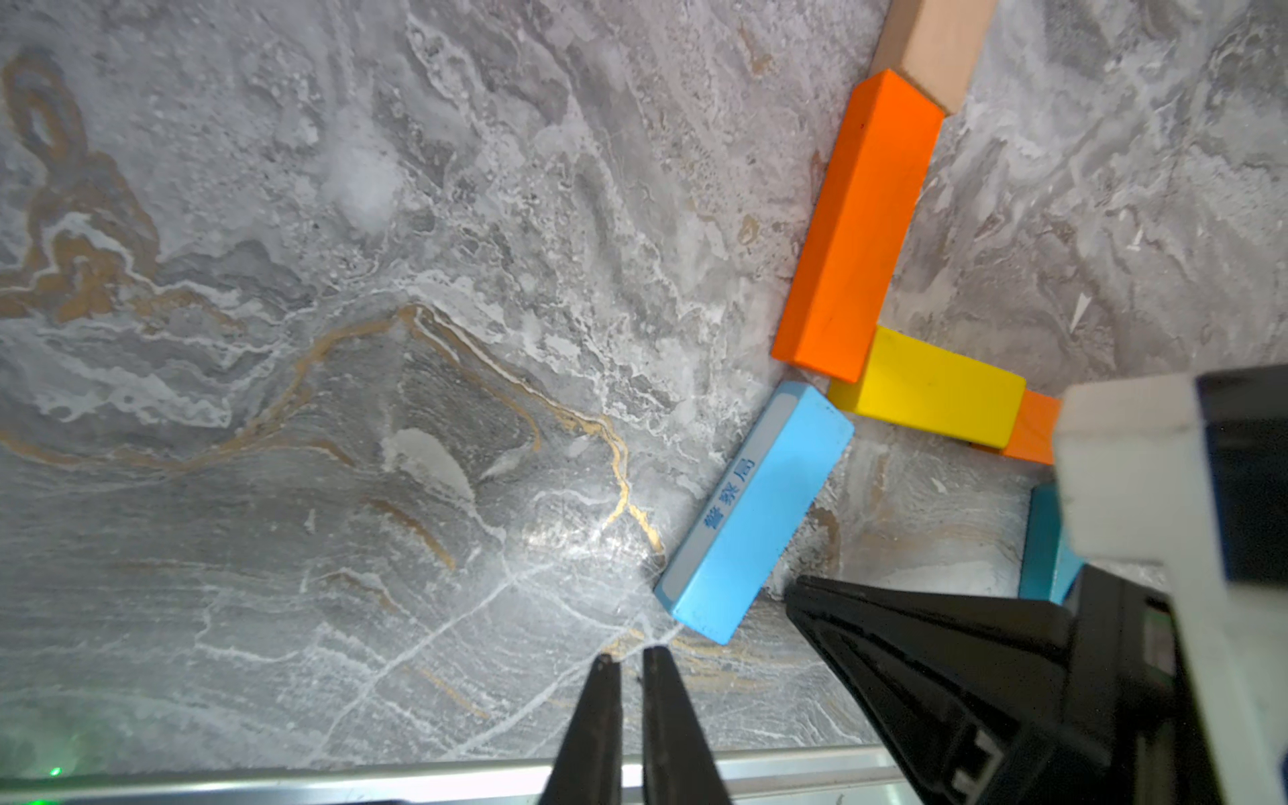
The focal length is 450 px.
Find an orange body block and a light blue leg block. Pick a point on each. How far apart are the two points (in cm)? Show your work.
Orange body block: at (879, 166), depth ≈ 14.4 cm
Light blue leg block: at (775, 476), depth ≈ 15.3 cm
Offset across the image ≈ 9.9 cm
Depth offset = 15.3 - 14.4 = 0.9 cm
Distance = √(offset across the image² + depth offset²) = √(9.9² + 0.9²) = 9.9 cm
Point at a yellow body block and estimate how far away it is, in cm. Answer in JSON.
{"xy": [923, 387], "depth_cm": 16.8}
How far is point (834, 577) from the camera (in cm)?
19.0
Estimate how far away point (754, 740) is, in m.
0.191
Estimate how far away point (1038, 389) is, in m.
0.217
